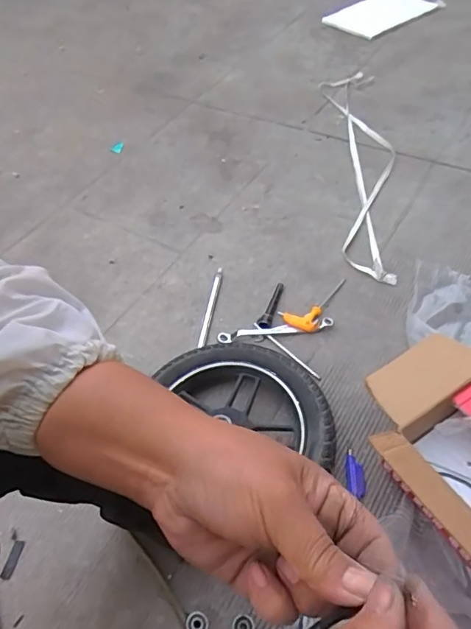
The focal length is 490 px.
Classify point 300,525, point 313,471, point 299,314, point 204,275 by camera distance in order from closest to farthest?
1. point 300,525
2. point 313,471
3. point 299,314
4. point 204,275

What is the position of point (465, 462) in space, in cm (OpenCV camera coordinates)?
(36.7, 23.7, 78.7)

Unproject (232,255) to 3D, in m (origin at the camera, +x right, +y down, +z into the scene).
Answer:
(-0.006, -0.138, 1.166)

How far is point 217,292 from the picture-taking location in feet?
3.630

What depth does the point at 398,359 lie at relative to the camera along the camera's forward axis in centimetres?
81.0

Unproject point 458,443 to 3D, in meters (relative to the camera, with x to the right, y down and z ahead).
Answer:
(0.365, 0.210, 0.805)

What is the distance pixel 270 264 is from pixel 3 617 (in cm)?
82.0

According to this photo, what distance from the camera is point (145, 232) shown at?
4.113ft

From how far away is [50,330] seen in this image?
11.31 inches

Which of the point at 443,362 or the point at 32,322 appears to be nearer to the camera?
the point at 32,322

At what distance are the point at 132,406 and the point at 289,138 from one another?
55.23 inches

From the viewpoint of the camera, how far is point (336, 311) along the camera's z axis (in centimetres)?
103.8

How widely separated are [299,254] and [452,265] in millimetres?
337

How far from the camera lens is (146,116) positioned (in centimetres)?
165.4

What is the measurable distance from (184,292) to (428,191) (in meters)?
0.689

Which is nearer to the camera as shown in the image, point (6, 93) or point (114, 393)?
point (114, 393)

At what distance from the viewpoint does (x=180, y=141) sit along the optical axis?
1576 mm

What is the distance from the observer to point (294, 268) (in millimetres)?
1135

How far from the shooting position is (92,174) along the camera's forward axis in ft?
4.990

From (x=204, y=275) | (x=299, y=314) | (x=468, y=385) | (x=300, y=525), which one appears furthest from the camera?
(x=204, y=275)

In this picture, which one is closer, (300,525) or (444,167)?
(300,525)

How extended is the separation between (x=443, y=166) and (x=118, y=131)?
98.4 cm

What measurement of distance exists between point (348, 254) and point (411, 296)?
17.6cm
